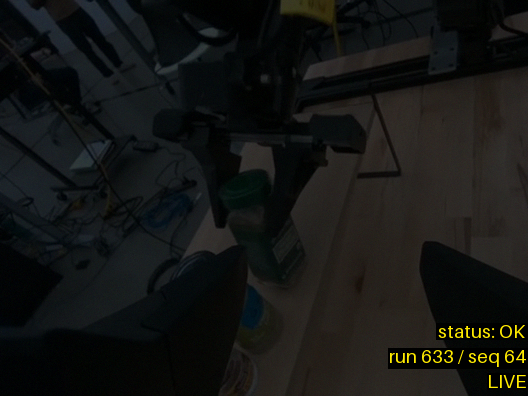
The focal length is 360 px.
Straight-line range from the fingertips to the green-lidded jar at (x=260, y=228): 193mm.
